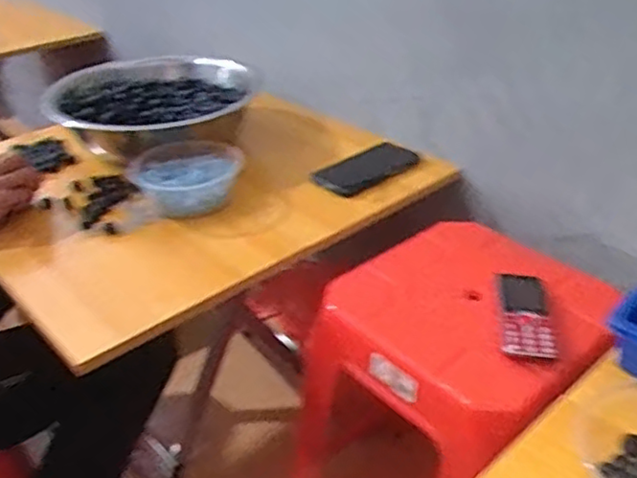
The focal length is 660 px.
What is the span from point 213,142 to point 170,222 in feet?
0.559

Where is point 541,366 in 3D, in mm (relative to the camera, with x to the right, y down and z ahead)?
(223, 127, 664)

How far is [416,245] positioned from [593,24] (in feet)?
1.090

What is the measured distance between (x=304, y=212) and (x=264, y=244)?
7.3 centimetres

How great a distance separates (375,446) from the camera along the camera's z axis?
1.156 m

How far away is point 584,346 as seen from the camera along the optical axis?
2.195 feet

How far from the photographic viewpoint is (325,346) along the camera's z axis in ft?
2.601

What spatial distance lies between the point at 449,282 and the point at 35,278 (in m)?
0.533

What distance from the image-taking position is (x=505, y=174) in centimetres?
92.1

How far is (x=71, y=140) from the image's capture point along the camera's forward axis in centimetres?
112.7

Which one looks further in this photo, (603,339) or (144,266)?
(144,266)

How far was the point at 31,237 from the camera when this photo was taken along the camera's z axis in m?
0.900

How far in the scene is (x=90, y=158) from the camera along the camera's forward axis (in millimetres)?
1093

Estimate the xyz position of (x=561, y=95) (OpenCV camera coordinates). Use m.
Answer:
(0.304, -0.179, 0.829)

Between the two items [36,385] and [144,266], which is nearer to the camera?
[36,385]

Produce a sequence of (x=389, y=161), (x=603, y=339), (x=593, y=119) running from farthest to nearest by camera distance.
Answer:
(x=389, y=161) > (x=593, y=119) > (x=603, y=339)

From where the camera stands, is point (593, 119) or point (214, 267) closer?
point (593, 119)

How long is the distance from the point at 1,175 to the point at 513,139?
0.698 metres

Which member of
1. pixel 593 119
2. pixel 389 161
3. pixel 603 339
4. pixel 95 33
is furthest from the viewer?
pixel 95 33

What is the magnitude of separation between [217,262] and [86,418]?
268 millimetres

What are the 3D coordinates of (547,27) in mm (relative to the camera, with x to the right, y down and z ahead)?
(280, -259, 811)

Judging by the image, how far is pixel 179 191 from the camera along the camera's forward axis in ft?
2.892

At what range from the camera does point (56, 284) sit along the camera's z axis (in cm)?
88.0
